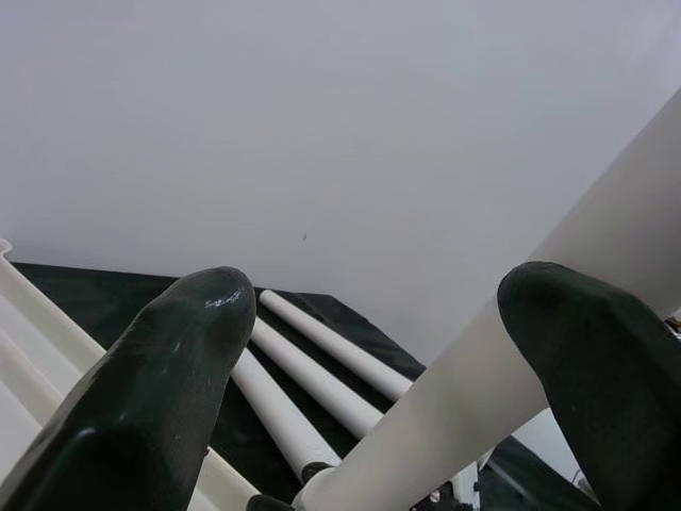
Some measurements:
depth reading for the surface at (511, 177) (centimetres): 84.1
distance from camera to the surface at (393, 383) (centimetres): 52.2
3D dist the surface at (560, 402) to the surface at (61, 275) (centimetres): 53.5
